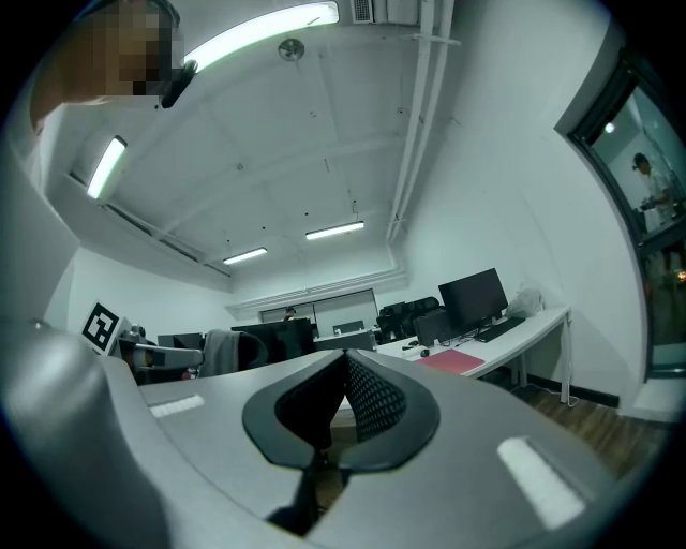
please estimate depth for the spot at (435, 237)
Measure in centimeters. 248.8
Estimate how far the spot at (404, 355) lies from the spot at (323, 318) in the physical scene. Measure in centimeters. 366.2
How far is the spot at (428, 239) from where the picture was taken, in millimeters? 2774
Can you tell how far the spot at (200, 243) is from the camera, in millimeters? 3349
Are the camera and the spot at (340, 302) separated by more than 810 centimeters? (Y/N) N
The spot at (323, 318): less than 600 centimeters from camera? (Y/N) Y
